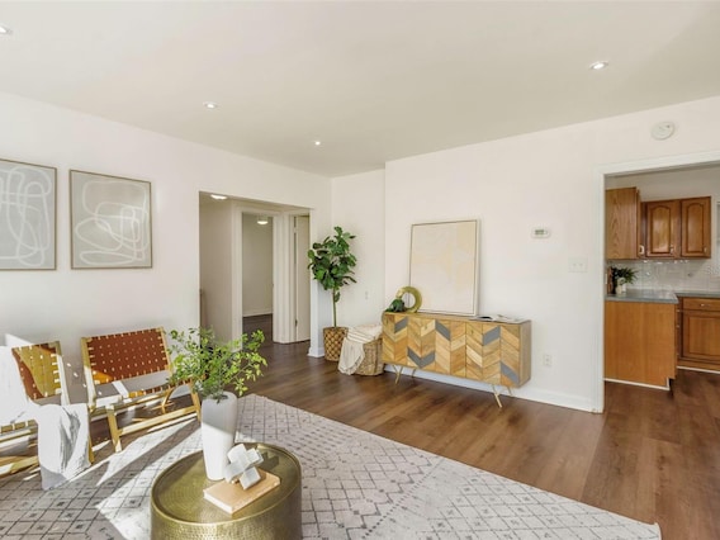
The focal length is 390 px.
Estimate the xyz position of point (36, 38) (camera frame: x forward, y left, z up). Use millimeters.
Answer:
(2186, 1897, 1353)

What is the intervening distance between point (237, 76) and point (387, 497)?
9.52 ft

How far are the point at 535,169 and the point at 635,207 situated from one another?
1.79 metres

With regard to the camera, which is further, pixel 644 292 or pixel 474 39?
pixel 644 292

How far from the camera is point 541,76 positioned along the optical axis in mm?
2782

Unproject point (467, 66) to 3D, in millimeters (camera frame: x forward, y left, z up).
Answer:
(2606, -708, 1354)

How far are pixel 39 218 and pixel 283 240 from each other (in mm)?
3772

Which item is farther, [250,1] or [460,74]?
[460,74]

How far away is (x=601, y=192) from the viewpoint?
11.9 feet

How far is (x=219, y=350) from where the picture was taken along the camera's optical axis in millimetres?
2024

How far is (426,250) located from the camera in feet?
15.2

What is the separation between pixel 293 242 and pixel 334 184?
129 cm

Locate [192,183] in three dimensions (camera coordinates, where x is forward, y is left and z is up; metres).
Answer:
(4.11, 1.82, 0.94)

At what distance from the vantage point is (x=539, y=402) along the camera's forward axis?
12.9 feet

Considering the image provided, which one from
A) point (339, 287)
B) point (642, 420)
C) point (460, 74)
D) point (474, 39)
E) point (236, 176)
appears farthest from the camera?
point (339, 287)

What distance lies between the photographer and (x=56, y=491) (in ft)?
7.47

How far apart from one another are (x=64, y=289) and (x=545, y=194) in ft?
14.8

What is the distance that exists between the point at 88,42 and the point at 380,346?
13.1 ft

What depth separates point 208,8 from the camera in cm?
195

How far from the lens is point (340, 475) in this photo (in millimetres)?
2477

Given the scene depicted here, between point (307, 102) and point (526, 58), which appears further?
point (307, 102)

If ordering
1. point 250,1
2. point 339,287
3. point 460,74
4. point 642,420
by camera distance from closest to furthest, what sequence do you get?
1. point 250,1
2. point 460,74
3. point 642,420
4. point 339,287

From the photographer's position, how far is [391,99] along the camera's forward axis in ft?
10.2
